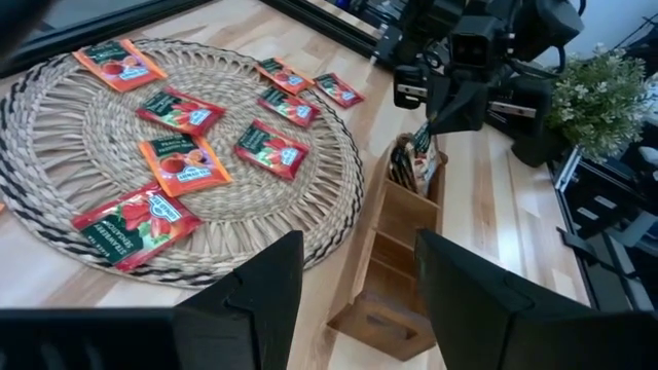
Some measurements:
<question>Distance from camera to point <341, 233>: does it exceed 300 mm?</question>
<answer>Yes.</answer>
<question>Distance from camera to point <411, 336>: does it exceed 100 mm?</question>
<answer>Yes.</answer>
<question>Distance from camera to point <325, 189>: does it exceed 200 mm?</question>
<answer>Yes.</answer>
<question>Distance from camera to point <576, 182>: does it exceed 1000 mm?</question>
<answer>No.</answer>
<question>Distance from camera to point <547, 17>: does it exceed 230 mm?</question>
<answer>Yes.</answer>
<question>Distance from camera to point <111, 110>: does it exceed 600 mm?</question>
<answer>No.</answer>
